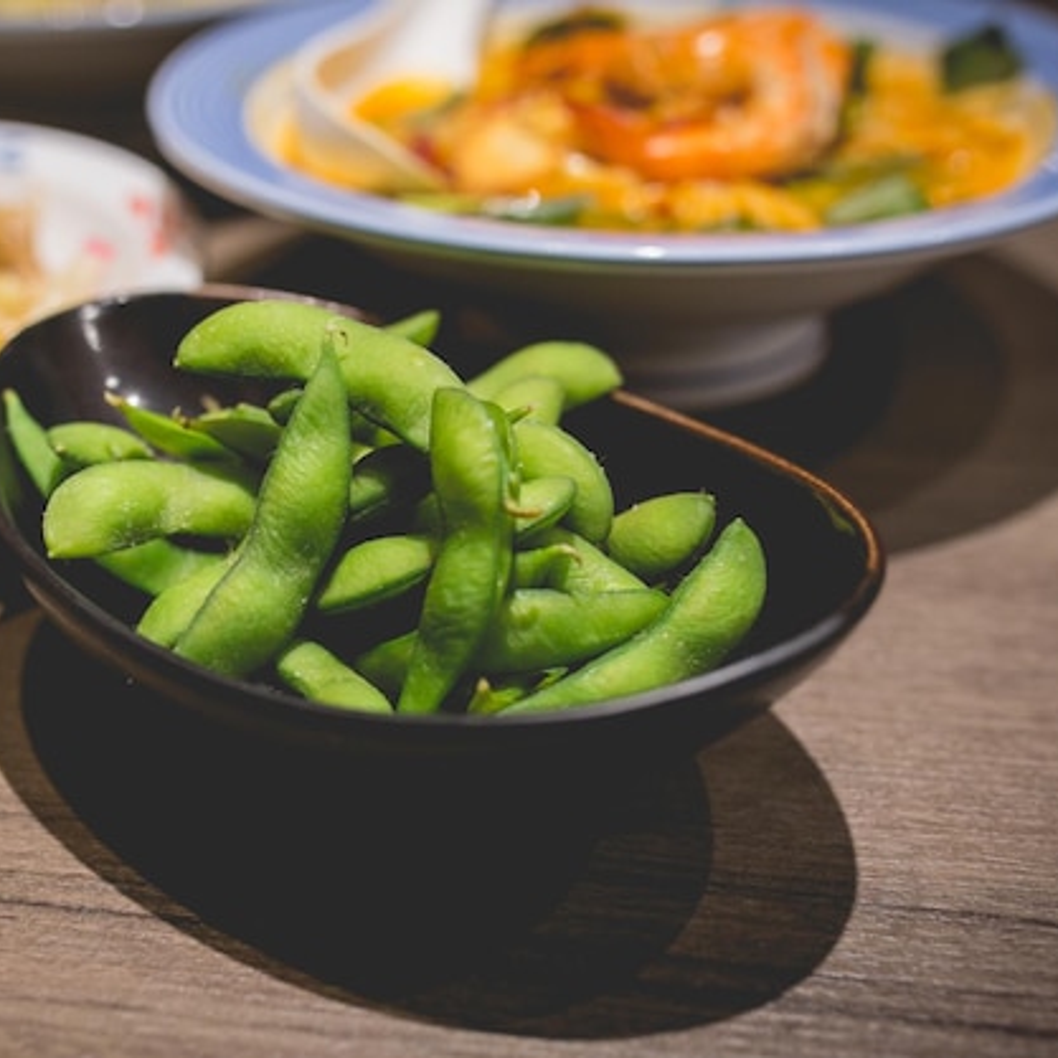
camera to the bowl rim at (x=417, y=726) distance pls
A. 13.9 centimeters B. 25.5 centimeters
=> B
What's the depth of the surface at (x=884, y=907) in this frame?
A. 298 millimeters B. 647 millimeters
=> A
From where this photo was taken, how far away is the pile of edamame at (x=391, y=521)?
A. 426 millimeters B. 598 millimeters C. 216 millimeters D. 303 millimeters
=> D
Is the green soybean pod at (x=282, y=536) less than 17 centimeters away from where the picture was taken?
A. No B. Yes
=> A
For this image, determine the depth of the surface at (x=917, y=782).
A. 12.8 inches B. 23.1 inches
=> A
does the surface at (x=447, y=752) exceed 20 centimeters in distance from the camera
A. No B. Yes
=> B
